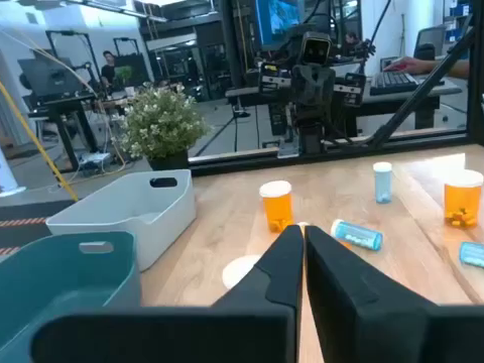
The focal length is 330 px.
Prompt: How much more forward travel do the fingers need to be level with the wide white cap at x=465, y=177?
Response: Still 28.4 cm.

Prompt: Relative to the gripper, is the wide white cap at x=465, y=177 on the left? Answer yes or no.
Response: No.

